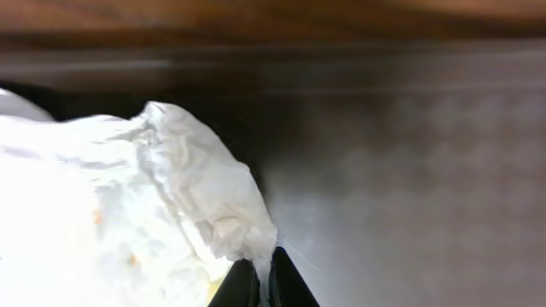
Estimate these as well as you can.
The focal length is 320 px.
From where the picture was taken, the crumpled silvery-white wrapper located at <139, 233> is about 11.3 centimeters away.
From where the picture was taken, the spot at pixel <31, 133> is about 10.8 centimeters away.
From where the picture was taken, the spot at pixel <468, 10> is about 12.3 centimeters away.
From where the picture was taken, the spot at pixel <390, 231> is about 13.6 centimeters away.
From where the picture was taken, the spot at pixel <402, 128> is about 12.7 centimeters away.
From where the picture was taken, the spot at pixel <166, 104> is about 11.1 centimeters away.
Relative to the camera, the spot at pixel <113, 28> sits at a depth of 11.2 centimeters.
